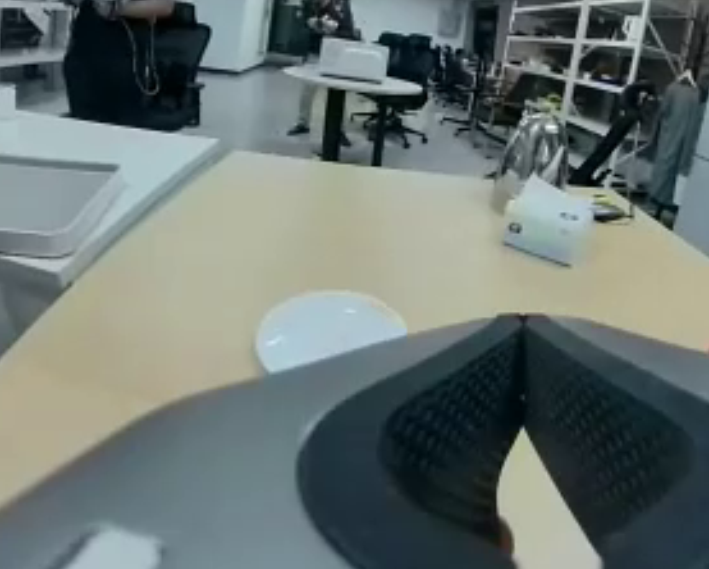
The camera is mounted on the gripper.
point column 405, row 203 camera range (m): 0.74
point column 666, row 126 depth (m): 2.00
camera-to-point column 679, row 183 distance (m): 2.13
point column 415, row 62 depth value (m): 3.58
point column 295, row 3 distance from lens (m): 4.82
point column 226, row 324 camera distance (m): 0.45
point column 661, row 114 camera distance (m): 2.09
